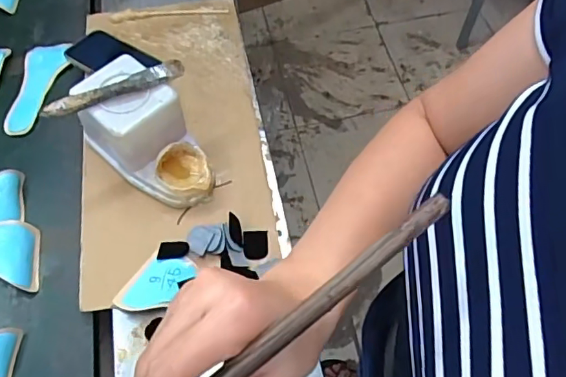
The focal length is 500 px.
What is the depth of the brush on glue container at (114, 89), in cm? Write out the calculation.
Edges: (41, 115), (183, 65)
True size: about 18.6 cm
Apparent size = sqrt((183 - 41)^2 + (115 - 65)^2) = 151 px
Depth = focal length * true size / apparent size = 500 * 18.6 / 151 = 61.6 cm
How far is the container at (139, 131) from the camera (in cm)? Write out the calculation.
Edges: (123, 54), (183, 208)
True size: about 21.4 cm
Apparent size = sqrt((183 - 123)^2 + (208 - 54)^2) = 165 px
Depth = focal length * true size / apparent size = 500 * 21.4 / 165 = 64.8 cm
